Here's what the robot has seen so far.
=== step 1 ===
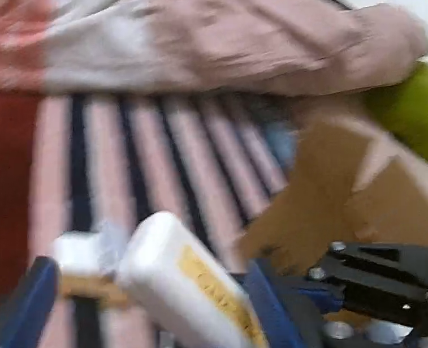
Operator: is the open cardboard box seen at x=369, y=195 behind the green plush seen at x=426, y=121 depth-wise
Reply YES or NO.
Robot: NO
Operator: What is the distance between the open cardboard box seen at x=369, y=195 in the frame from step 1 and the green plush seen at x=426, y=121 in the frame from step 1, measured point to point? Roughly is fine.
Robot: 473 mm
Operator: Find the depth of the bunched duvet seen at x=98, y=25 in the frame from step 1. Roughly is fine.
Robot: 444 mm
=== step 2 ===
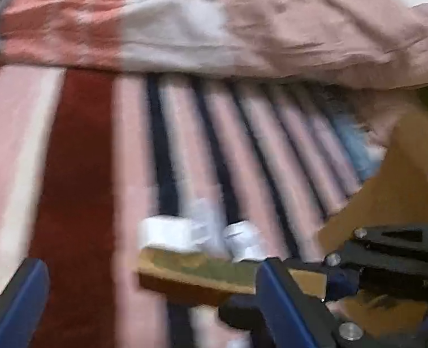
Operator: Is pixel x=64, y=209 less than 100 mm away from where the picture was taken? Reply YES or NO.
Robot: NO
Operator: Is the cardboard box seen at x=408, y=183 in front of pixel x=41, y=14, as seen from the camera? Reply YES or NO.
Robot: YES
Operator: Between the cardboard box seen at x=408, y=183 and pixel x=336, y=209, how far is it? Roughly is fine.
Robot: 186 mm
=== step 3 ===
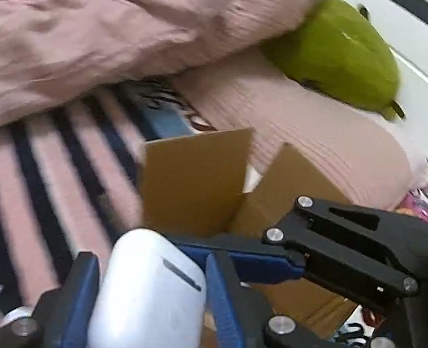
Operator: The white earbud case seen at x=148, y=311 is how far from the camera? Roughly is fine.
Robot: 96 mm
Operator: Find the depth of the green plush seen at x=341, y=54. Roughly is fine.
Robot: 679 mm
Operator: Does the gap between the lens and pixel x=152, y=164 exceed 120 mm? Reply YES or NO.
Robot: YES
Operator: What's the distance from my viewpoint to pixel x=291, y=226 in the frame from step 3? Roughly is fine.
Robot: 146 mm
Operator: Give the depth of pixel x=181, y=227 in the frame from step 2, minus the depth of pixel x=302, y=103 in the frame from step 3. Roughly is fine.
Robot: -379 mm
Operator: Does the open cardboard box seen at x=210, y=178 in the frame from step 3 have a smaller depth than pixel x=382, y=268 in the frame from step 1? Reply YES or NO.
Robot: NO
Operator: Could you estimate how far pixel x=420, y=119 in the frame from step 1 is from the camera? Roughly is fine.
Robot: 729 mm
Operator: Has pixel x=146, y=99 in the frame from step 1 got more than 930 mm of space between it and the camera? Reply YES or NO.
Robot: NO
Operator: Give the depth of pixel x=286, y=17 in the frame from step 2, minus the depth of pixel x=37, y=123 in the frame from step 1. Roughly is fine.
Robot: 142 mm
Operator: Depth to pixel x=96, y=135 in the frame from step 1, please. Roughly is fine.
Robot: 428 mm
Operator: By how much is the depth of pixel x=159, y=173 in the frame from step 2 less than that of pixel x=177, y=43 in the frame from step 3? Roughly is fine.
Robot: 169 mm
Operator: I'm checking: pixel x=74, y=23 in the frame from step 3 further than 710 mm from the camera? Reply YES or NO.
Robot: NO
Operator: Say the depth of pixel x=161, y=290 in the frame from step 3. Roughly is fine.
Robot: 105 mm
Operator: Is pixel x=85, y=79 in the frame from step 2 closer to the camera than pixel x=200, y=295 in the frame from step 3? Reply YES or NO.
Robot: NO
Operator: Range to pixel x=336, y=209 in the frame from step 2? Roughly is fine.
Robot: 450 mm
